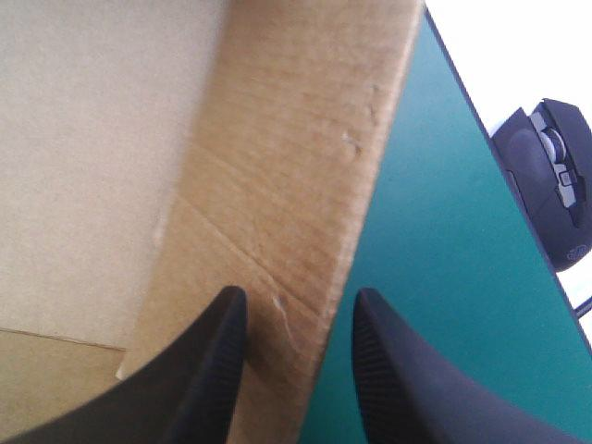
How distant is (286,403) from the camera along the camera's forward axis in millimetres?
115

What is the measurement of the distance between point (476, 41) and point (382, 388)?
345 millimetres

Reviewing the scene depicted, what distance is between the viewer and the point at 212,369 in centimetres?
8.2

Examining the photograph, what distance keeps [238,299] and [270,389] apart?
0.029 meters

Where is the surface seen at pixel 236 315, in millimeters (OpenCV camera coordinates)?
(-13, 26, 104)

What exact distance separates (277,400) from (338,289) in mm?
33

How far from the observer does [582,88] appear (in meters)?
0.387

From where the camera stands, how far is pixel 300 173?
0.127m

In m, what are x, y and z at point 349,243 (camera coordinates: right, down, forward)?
(0.013, 0.011, 0.112)

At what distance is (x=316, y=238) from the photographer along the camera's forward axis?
0.387ft

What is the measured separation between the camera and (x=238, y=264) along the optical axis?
0.140m

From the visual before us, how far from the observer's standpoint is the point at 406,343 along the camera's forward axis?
0.090 meters

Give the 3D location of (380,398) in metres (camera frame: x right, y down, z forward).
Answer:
(0.017, 0.039, 0.091)

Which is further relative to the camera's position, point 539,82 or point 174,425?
point 539,82

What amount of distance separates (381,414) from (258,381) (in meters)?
0.042

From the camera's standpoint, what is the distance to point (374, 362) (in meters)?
0.096

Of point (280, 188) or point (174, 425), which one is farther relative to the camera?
point (280, 188)

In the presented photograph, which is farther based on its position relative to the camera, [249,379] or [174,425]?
[249,379]

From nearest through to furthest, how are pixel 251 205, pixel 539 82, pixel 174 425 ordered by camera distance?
pixel 174 425
pixel 251 205
pixel 539 82

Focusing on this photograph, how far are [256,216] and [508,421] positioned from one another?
8.7cm

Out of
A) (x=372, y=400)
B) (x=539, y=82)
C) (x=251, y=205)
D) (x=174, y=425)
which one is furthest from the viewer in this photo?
(x=539, y=82)

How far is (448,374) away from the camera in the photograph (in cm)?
8.0
